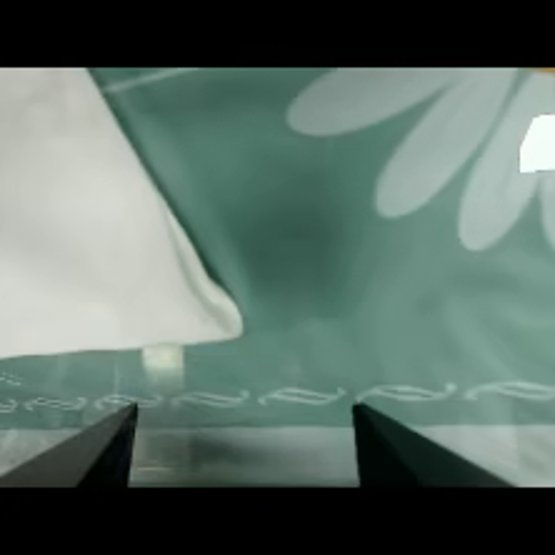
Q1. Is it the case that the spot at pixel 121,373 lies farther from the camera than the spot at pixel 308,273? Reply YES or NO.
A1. YES.

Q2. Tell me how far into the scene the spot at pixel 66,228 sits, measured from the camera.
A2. 17.8 cm.

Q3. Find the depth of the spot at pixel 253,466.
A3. 29.1 cm.

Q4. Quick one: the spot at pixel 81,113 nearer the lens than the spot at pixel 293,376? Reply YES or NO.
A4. YES.

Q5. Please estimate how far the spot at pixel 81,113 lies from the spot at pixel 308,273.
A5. 8.1 cm.

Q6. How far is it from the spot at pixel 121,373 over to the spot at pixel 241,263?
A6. 9.2 cm.

